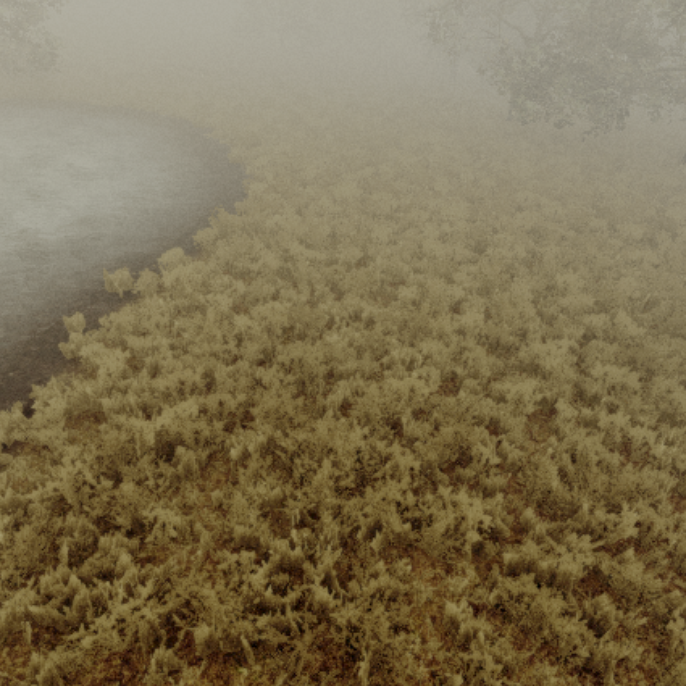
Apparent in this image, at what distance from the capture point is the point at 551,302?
33.3 feet

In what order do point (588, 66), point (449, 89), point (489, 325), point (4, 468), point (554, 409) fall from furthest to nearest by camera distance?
1. point (449, 89)
2. point (588, 66)
3. point (489, 325)
4. point (554, 409)
5. point (4, 468)

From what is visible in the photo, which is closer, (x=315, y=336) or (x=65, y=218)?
(x=315, y=336)

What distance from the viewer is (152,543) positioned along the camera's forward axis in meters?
5.21

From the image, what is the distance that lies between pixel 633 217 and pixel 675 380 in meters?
8.52

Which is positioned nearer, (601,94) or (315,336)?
(315,336)

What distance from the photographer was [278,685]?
410 cm

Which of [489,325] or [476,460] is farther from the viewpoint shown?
[489,325]

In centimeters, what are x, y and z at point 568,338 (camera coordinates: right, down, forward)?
(393, -11, 905)

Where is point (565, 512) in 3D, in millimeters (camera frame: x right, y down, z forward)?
(2583, 1947, 6135)

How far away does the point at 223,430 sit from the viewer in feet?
21.6

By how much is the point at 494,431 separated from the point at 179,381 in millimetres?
4312

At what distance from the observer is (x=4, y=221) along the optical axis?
11098 millimetres

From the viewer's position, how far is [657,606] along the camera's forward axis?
5.06 metres

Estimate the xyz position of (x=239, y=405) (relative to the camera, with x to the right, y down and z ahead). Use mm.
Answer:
(-1378, 817, 6903)

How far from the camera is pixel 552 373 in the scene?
7822 mm

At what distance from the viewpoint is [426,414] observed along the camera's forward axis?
690 centimetres

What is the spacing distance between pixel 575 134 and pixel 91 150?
2316cm

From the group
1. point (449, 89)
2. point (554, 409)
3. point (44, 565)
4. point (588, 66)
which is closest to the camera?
point (44, 565)

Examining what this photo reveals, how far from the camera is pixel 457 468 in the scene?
20.6ft
